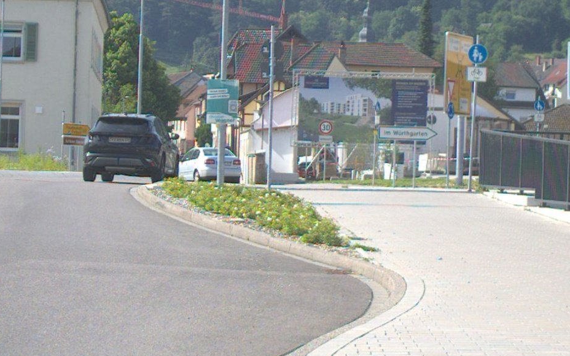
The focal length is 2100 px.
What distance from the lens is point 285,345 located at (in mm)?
14693

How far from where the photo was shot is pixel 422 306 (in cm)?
1685

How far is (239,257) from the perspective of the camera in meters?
22.7

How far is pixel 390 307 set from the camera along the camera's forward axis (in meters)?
18.1

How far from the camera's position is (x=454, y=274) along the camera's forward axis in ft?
66.8

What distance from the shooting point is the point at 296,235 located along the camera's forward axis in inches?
1012

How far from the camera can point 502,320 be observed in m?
15.8

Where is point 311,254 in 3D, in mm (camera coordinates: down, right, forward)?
(860, 299, 23908)

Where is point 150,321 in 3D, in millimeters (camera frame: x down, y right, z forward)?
(1075, -1009, 15766)

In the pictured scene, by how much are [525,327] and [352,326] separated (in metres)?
1.63

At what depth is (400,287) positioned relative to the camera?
2013cm

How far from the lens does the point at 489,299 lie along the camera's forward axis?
1749 cm

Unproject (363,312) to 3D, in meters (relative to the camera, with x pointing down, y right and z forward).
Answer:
(1.11, 0.65, 17.47)
